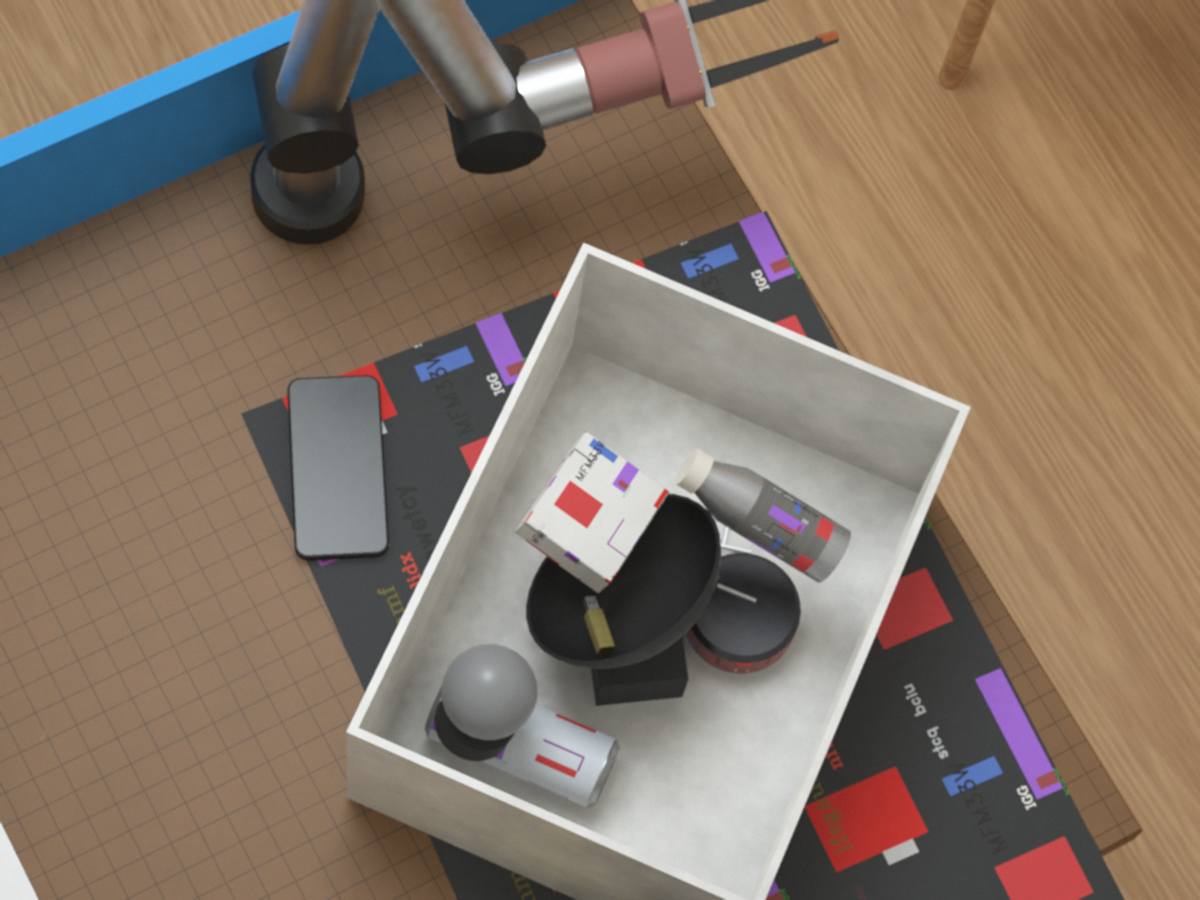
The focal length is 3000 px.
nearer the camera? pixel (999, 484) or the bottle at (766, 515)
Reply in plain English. I'd say the bottle at (766, 515).
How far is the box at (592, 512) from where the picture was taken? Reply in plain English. Approximately 2.12 m.
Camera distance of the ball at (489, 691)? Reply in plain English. Somewhere near 2.05 m.
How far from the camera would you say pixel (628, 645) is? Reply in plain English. 2.14 m from the camera.
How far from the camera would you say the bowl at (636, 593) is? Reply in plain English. I'd estimate 2.17 m.
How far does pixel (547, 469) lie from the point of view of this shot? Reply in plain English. I'd say 2.27 m.
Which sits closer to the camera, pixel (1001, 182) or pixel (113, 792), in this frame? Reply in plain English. Pixel (113, 792) is in front.
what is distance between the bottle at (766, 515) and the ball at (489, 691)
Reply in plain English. It's about 0.23 m.
